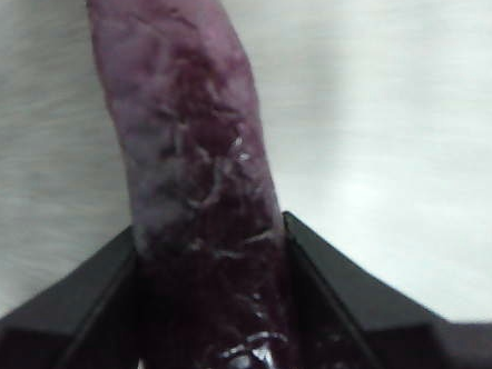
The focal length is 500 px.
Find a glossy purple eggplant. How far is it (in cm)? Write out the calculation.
Pixel: (180, 139)
Edges: (118, 139), (258, 114)
Size in pixels = √((258 - 118)² + (139 - 114)²) = 142 px
Physical size ≈ 2.9 cm
Distance from the camera = focal length × physical size / size in pixels = 500 × 2.9 / 142 = 10.2 cm
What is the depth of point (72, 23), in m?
0.150
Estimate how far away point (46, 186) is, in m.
0.151
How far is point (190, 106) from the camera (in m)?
0.097
